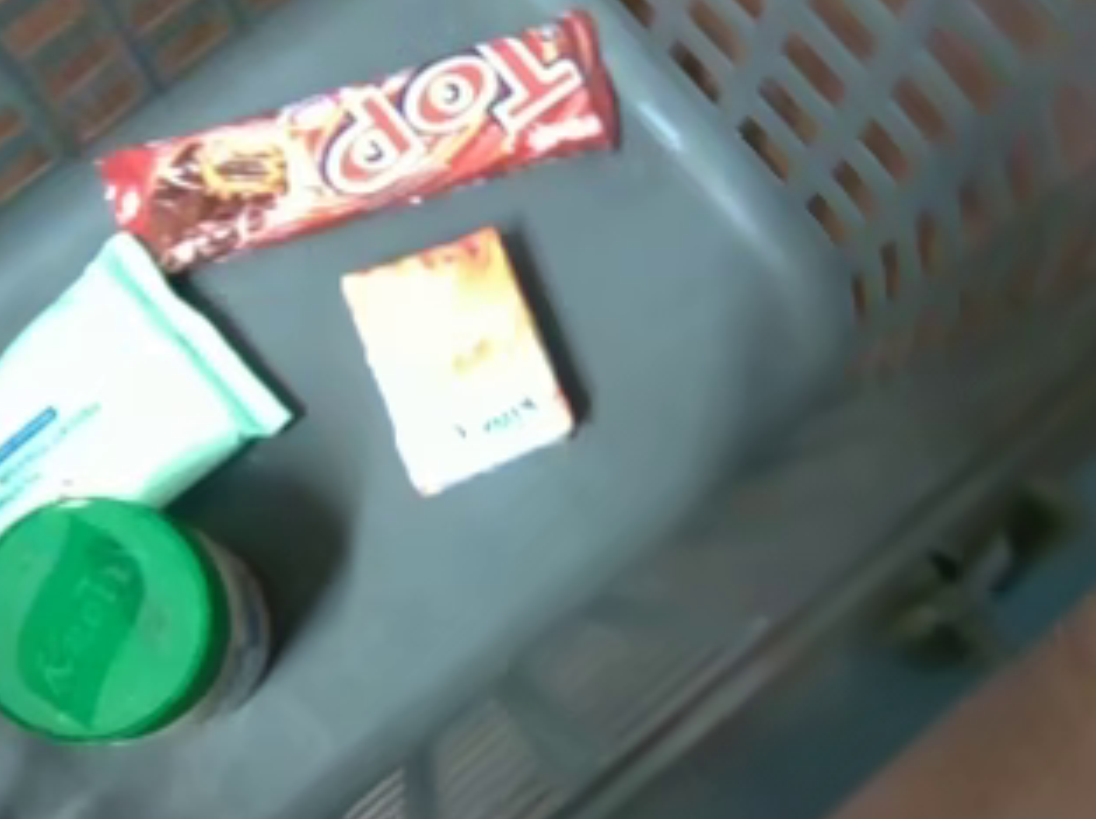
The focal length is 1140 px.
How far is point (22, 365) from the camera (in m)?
0.373
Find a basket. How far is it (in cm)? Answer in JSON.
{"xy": [1003, 124], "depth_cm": 29.8}
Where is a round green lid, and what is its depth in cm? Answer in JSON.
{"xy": [99, 600], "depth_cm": 30.1}
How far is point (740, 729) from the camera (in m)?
0.142
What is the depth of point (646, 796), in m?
0.141
